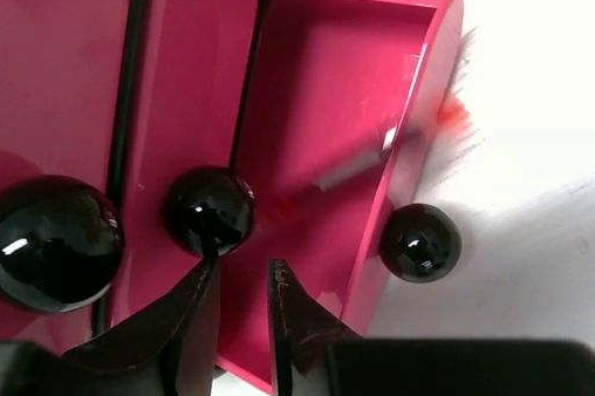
(1) Is the gripper lined up with the black knob located at 209,210 to within 0.05 m? Write 1 for yes and 0 for no.
Solution: 1
(2) How far in the gripper's pointing direction does the blurred red pen located at 363,164 lie beyond the fingertips?
Solution: Around 0.065 m.
(3) From the camera, how far is the open lowest pink drawer located at 350,72?
Solution: Around 0.198 m.
(4) The open lowest pink drawer located at 350,72 - right of the hand or not? Write 1 for yes and 0 for no.
Solution: 1
(5) How far forward along the tool axis does the black knob located at 209,210 sit relative to the gripper's fingertips?
Solution: Around 0.009 m.
(6) Sideways move to line up with the blurred red pen located at 363,164, please.
Solution: Right by 0.051 m.
